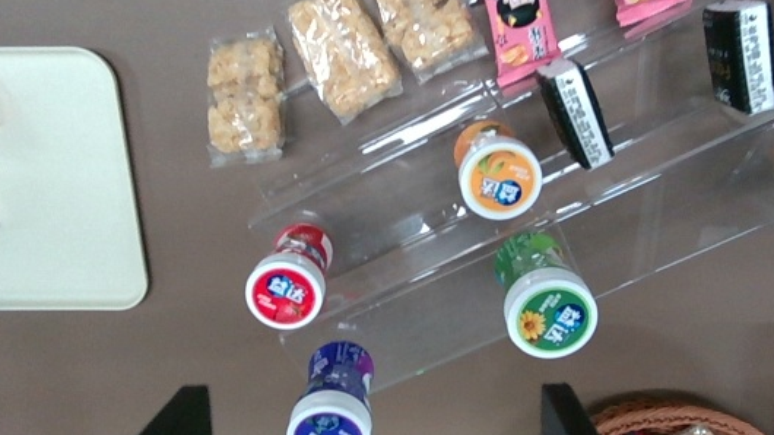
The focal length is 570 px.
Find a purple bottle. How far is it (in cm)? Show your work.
Location: (333, 407)
Endpoints: (294, 406), (370, 408)
Size in the image = √((370 - 294)² + (408 - 406)²) = 76 px
Actual size ≈ 5.0 cm
Depth = focal length × actual size / size in the image = 570 × 5.0 / 76 = 37.5 cm
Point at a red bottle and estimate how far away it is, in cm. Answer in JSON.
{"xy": [288, 276], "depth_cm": 39.4}
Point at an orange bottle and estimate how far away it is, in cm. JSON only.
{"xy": [498, 170], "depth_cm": 37.1}
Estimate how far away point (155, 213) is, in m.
0.562
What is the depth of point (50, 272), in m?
0.578
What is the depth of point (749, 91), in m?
0.385
